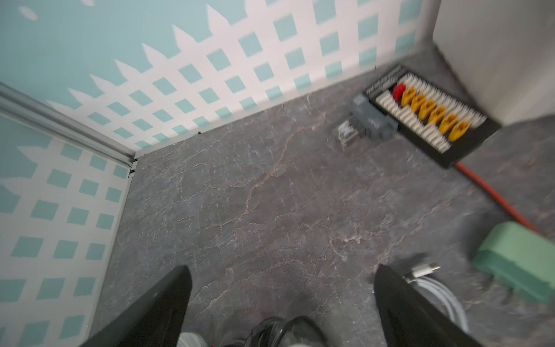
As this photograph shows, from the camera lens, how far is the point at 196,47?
309 mm

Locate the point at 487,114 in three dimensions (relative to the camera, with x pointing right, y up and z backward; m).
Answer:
(0.233, 0.056, -0.217)

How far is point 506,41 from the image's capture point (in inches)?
6.78

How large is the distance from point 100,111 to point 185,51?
24.3 centimetres

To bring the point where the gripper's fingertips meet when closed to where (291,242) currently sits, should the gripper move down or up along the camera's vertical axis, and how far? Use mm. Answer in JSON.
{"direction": "down", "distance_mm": 42}

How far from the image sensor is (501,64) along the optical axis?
0.605 feet

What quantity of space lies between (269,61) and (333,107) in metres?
0.135

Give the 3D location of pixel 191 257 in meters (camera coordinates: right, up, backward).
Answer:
(-0.139, -0.131, -0.305)

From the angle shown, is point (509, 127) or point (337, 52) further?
point (337, 52)

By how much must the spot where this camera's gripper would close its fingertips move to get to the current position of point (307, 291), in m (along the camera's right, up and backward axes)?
(0.032, -0.085, -0.135)

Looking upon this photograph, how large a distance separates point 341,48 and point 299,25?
8.2 centimetres

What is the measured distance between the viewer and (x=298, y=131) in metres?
0.323

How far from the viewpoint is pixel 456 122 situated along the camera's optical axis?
0.226 metres

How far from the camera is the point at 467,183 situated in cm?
21.4

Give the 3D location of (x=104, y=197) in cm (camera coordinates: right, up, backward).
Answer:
(-41.3, -6.3, -45.6)

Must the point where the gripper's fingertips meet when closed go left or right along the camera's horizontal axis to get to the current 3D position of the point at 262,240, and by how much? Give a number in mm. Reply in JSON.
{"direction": "left", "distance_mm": 24}

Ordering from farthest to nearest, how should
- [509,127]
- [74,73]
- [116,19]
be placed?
[74,73], [116,19], [509,127]

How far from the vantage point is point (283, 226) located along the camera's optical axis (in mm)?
271

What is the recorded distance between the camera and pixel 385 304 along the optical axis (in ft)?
0.283

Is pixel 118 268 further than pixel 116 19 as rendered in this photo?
Yes

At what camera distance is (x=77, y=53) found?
0.988 ft

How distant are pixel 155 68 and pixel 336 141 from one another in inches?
12.78

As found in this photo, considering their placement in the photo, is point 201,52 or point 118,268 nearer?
point 201,52

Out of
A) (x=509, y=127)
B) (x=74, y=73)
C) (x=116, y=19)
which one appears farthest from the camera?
(x=74, y=73)

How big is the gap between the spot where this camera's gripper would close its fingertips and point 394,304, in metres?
0.050

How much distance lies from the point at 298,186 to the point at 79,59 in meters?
0.396

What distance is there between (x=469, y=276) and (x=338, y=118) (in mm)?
226
